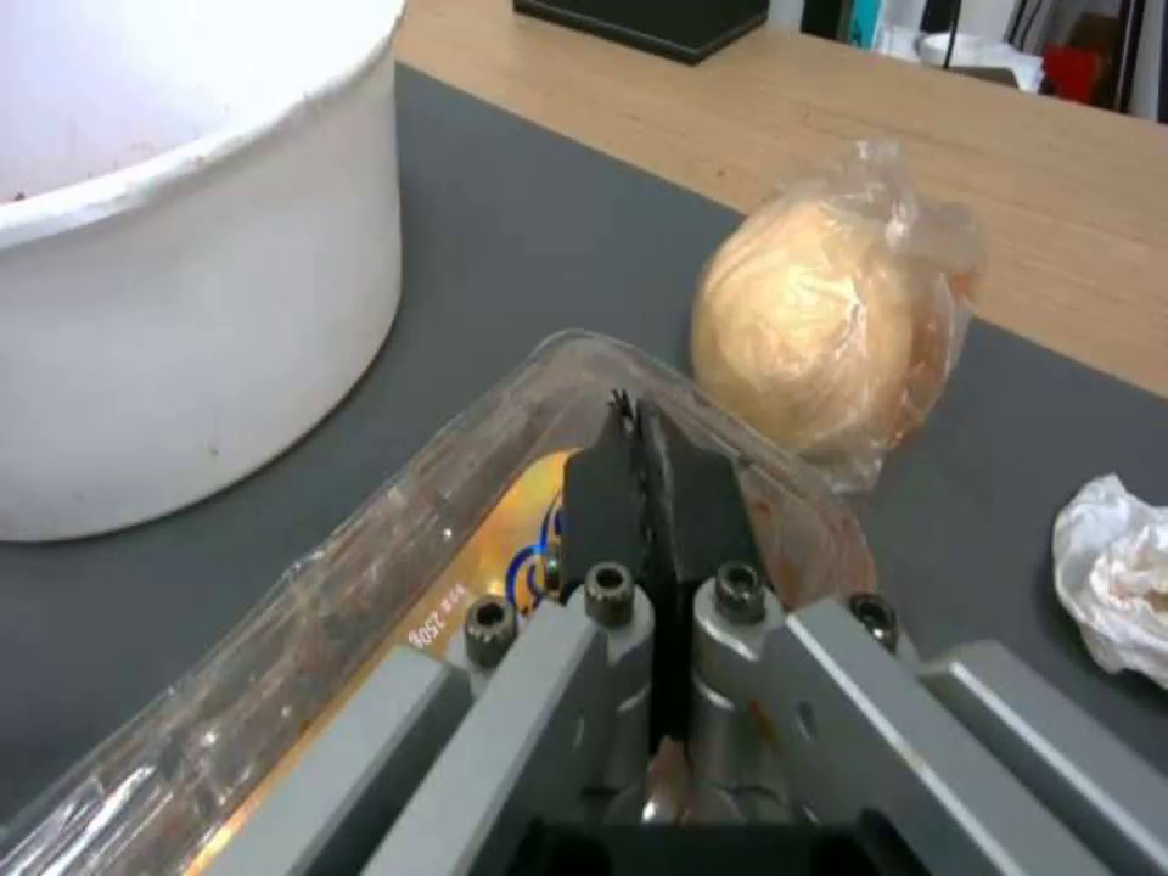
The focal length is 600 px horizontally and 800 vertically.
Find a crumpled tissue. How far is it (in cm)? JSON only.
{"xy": [1112, 573], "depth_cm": 15.9}
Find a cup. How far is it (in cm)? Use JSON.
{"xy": [243, 329], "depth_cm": 18.2}
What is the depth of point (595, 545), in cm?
10.6
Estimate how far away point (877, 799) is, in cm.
6.7
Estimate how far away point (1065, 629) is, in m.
0.171
